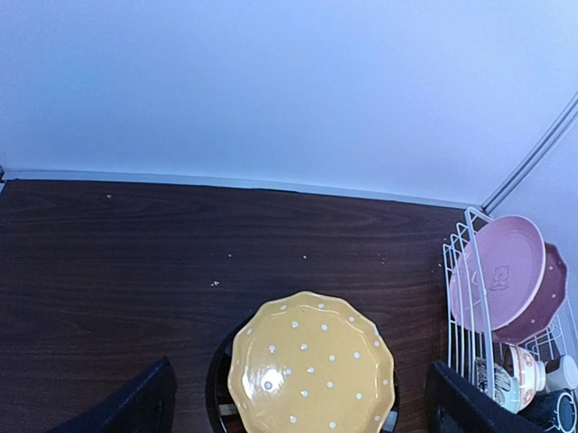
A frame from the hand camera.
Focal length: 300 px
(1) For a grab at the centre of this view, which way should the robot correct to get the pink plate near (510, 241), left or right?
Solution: right
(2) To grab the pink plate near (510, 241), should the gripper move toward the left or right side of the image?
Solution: right
